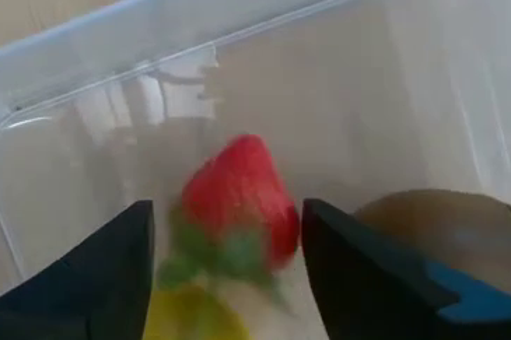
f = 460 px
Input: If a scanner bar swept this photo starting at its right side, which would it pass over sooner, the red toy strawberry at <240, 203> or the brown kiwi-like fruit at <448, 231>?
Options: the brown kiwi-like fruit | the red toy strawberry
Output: the brown kiwi-like fruit
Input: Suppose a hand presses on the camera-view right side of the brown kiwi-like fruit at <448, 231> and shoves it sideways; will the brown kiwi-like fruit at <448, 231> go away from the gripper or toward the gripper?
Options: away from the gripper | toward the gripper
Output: toward the gripper
